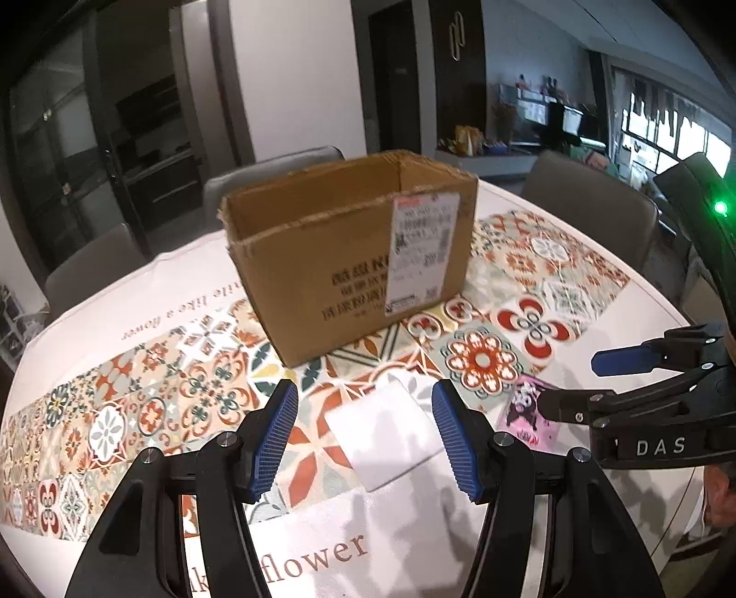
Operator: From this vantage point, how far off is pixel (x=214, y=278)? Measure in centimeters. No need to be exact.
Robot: 43 centimeters.
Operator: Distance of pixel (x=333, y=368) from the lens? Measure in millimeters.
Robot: 282 millimeters.
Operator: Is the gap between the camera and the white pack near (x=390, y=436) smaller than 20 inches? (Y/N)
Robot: Y.
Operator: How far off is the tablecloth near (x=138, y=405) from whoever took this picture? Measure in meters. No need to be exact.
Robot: 0.25 meters.
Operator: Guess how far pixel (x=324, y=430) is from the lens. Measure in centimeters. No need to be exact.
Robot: 23 centimeters.
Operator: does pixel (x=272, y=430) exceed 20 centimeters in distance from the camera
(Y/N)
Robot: N.
